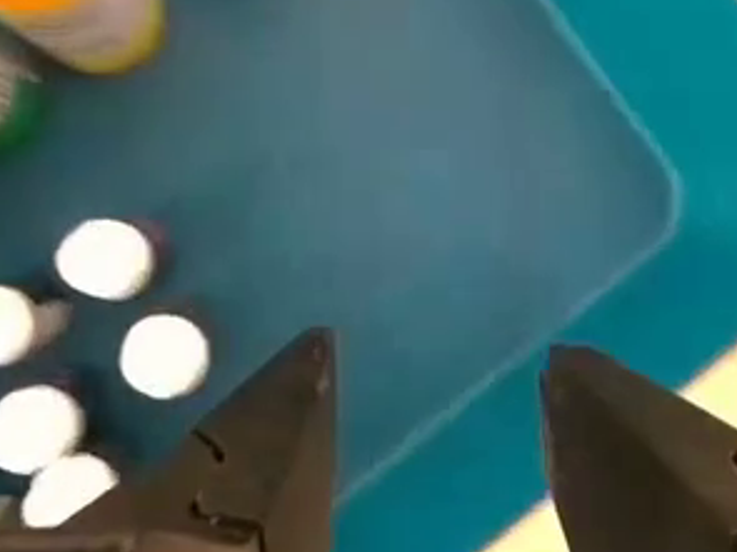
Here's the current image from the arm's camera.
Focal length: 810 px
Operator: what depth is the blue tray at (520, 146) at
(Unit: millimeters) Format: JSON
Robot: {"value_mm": 227}
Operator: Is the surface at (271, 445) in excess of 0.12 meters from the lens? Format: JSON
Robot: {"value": false}
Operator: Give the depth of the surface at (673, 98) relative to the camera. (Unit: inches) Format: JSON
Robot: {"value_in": 8}
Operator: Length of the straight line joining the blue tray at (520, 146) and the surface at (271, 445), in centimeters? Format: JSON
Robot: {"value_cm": 17}
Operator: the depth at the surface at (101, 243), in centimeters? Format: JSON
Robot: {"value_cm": 18}
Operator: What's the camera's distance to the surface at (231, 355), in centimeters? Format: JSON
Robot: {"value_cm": 23}
